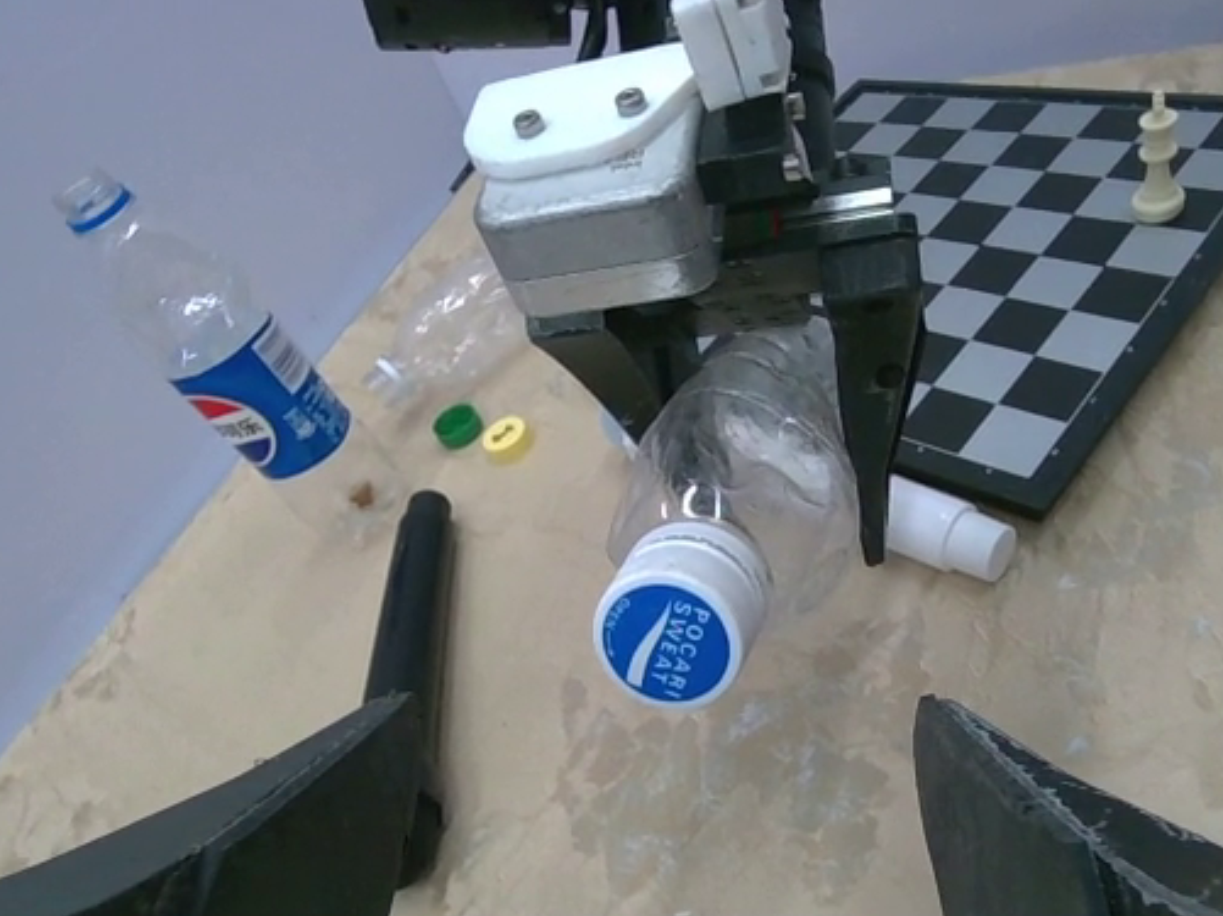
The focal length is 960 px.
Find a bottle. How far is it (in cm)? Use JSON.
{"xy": [181, 299], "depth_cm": 45.3}
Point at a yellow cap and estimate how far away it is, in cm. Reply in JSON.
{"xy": [508, 438], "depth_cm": 57.6}
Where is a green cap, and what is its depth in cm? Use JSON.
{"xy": [460, 426], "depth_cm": 61.3}
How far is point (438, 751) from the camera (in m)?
0.45
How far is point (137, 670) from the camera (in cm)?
57.2
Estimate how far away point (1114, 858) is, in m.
0.09
